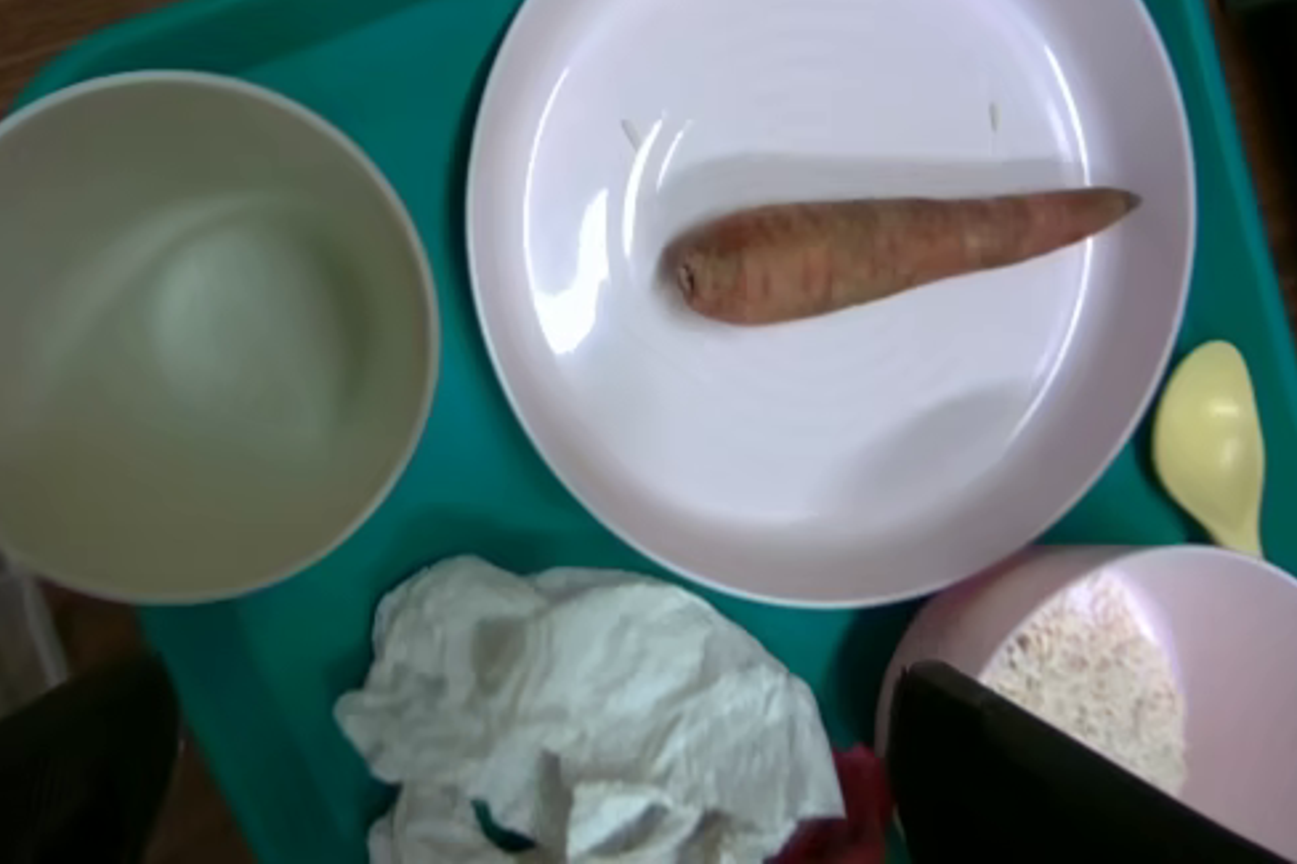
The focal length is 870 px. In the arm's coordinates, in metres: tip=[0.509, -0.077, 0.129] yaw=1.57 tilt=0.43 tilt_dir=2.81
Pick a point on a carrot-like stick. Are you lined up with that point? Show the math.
Carrot-like stick: pixel (790, 261)
Where the gripper would land: (460, 495)
Offset right in the image ≈ 0.071 m
Offset up in the image ≈ 0.058 m
Image right, in the arm's axes = (cos(yaw), sin(yaw)) = (cos(1.57), sin(1.57)) = (0.001, 1.000)
Image up, in the arm's axes = (-sin(yaw), cos(yaw)) = (-1.000, 0.001)
Move = offset right × image right + offset up × image up = 0.071 × (0.001, 1.000) + 0.058 × (-1.000, 0.001) = (-0.058, 0.071) m
Target = tip + move = (0.509, -0.077) + (-0.058, 0.071) = (0.451, -0.006) m
Distance to move = √((-0.058)² + 0.071²) = 0.092 m
Lined up (within 0.02 m)? 0.092 ≥ 0.02, so no
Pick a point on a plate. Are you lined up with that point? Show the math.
Plate: pixel (766, 54)
Where the gripper would land: (460, 495)
Offset right in the image ≈ 0.075 m
Offset up in the image ≈ 0.112 m
Image right, in the arm's axes = (cos(yaw), sin(yaw)) = (cos(1.57), sin(1.57)) = (0.001, 1.000)
Image up, in the arm's axes = (-sin(yaw), cos(yaw)) = (-1.000, 0.001)
Move = offset right × image right + offset up × image up = 0.075 × (0.001, 1.000) + 0.112 × (-1.000, 0.001) = (-0.112, 0.075) m
Target = tip + move = (0.509, -0.077) + (-0.112, 0.075) = (0.397, -0.002) m
Distance to move = √((-0.112)² + 0.075²) = 0.135 m
Lined up (within 0.02 m)? 0.135 ≥ 0.02, so no
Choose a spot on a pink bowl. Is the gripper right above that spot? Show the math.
Pink bowl: pixel (1282, 708)
Where the gripper would land: (460, 495)
Offset right in the image ≈ 0.213 m
Offset up in the image ≈ -0.054 m
Image right, in the arm's axes = (cos(yaw), sin(yaw)) = (cos(1.57), sin(1.57)) = (0.001, 1.000)
Image up, in the arm's axes = (-sin(yaw), cos(yaw)) = (-1.000, 0.001)
Move = offset right × image right + offset up × image up = 0.213 × (0.001, 1.000) + (-0.054) × (-1.000, 0.001) = (0.054, 0.213) m
Target = tip + move = (0.509, -0.077) + (0.054, 0.213) = (0.563, 0.136) m
Distance to move = √(0.054² + 0.213²) = 0.220 m
Lined up (within 0.02 m)? 0.220 ≥ 0.02, so no
